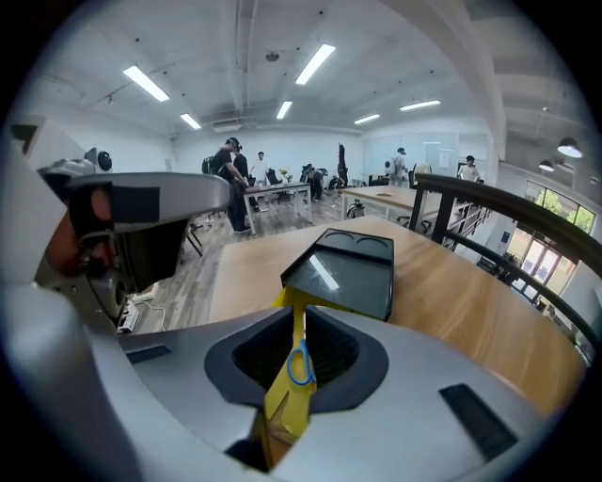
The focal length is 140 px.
Operator: The surface at (303, 291) nearer to the lens than the surface at (251, 151)? Answer yes or no.
Robot: Yes
Operator: What distance is the surface at (256, 242) from the camera at? (in centimeters)
Robot: Approximately 57.9 centimeters
Operator: Please report the distance between the lens and the surface at (421, 277). (in centimeters)
Robot: Approximately 32.0 centimeters
Operator: Judge whether the surface at (188, 147) lies more than 300 centimeters away from the camera. Answer yes or no.
Robot: Yes
Operator: What distance separates the surface at (308, 291) from the camera? (in centimeters)
Robot: Approximately 25.7 centimeters
Operator: how about the surface at (322, 209), is it farther than 900 centimeters from the camera
Answer yes or no.
Robot: No
Operator: How far is the surface at (303, 291) to the surface at (322, 209)? (in centimeters)
Robot: Approximately 335.4 centimeters
